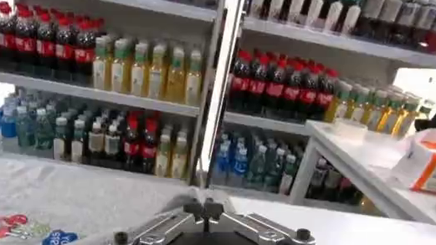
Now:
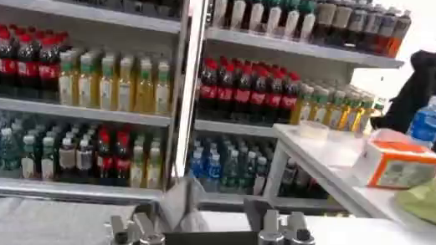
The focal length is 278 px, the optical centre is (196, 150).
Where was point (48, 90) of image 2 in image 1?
[82, 74]
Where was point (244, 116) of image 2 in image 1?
[276, 111]
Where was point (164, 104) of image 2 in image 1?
[194, 93]
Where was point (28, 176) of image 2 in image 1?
[59, 156]
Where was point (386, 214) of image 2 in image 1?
[431, 219]
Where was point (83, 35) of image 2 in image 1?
[118, 22]
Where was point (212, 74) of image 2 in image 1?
[245, 66]
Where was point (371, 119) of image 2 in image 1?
[417, 121]
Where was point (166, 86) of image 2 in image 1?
[197, 76]
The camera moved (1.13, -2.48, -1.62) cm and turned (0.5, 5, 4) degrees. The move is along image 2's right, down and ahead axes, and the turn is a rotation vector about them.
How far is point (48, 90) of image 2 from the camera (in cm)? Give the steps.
Same point in image 1: (82, 74)
Lens distortion: small
With the camera's turn undone = (82, 74) rotated by (-0.5, -5, -4) degrees = (48, 83)
Shift in y = 83 - 90 = -7 px, too small to triangulate
Estimated depth ≈ 105.3 cm
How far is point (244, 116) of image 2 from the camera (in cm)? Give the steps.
Same point in image 1: (276, 111)
Lens distortion: small
With the camera's turn undone = (276, 111) rotated by (-0.5, -5, -4) degrees = (248, 110)
Shift in y = 110 - 116 = -6 px, too small to triangulate
Estimated depth ≈ 118.0 cm
